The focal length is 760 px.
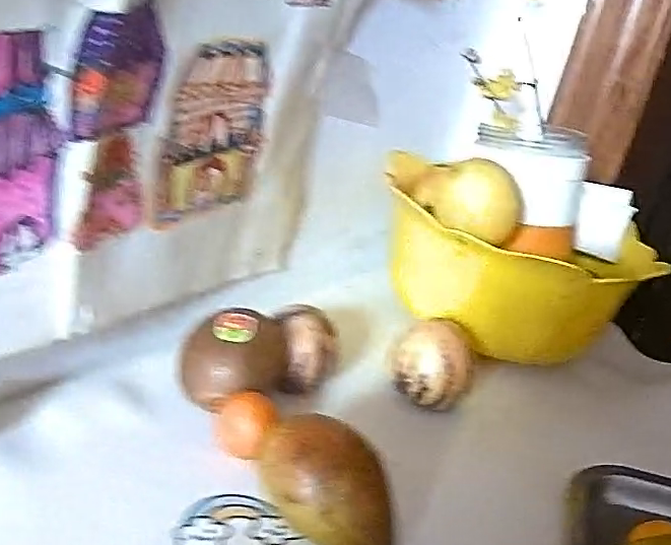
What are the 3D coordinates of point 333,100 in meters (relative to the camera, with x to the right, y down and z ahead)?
(-0.004, -0.116, 0.502)

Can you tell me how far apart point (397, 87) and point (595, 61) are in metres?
0.18

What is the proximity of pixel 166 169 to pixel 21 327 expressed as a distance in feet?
0.37

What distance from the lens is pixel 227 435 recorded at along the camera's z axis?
14.32 inches

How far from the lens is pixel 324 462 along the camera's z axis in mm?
309

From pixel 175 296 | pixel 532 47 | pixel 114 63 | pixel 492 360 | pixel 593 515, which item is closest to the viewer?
pixel 114 63

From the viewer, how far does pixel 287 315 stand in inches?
17.24

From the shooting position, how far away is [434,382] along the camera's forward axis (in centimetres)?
43.7

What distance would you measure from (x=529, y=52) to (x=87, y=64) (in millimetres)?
385

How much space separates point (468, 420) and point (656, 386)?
0.660ft

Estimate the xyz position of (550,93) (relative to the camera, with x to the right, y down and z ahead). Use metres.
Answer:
(0.177, -0.157, 0.613)

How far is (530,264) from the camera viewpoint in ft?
1.48

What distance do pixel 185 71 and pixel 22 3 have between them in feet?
0.36

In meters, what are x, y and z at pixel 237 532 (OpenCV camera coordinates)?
(-0.046, 0.114, 0.321)

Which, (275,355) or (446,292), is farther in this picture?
(446,292)

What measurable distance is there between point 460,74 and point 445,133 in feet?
0.19

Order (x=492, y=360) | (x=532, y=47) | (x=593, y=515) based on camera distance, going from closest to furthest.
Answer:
(x=593, y=515) < (x=492, y=360) < (x=532, y=47)

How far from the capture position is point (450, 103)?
23.76 inches

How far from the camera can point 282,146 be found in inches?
18.40

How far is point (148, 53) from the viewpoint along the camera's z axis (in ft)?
1.16

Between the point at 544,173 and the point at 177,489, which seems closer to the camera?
the point at 177,489

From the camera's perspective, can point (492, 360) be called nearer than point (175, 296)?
No

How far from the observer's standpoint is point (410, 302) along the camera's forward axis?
52.7 centimetres
